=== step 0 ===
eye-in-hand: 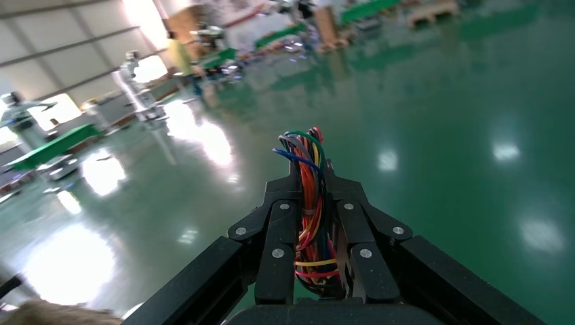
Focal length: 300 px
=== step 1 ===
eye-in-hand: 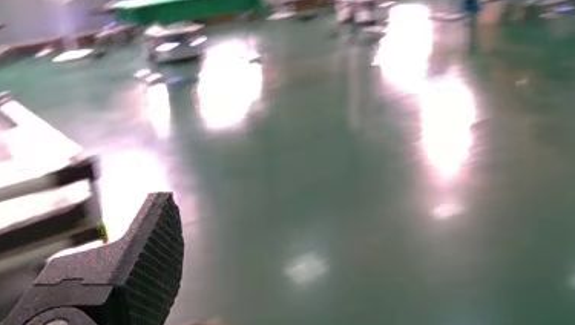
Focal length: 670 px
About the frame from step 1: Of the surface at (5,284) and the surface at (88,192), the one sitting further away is the surface at (5,284).
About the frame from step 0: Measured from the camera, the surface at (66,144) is 16.2 feet away.
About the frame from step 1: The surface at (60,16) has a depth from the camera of 23.9 feet.
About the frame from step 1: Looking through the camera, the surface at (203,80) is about 18.5 feet away.
